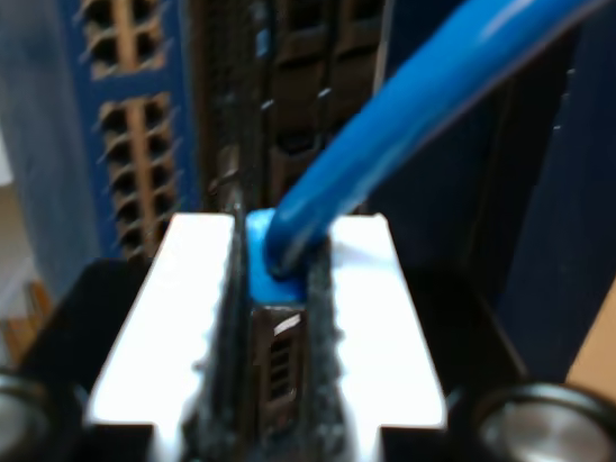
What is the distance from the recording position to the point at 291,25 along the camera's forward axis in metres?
0.281

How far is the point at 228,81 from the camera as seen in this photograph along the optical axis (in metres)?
0.286

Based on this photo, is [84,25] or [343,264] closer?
[343,264]

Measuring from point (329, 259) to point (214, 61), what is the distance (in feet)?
0.665

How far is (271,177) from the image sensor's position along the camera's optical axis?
320 millimetres

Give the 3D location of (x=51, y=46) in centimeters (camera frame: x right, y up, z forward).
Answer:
(-9.8, 7.0, 26.1)

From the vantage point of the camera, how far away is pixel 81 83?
0.849 feet

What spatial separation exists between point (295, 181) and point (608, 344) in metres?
0.185

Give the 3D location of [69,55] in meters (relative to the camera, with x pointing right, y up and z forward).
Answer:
(-0.087, 0.064, 0.251)

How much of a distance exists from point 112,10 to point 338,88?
0.107 metres

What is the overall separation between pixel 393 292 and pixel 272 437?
1.153 feet

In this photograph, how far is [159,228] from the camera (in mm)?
311

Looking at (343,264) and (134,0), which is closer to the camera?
(343,264)

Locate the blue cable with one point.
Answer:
(413, 94)

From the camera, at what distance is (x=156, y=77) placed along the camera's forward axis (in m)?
0.272

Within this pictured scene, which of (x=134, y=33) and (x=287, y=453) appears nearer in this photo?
(x=134, y=33)

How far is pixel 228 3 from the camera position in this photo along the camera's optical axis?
0.871 feet

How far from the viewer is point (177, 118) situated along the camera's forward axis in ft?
0.939
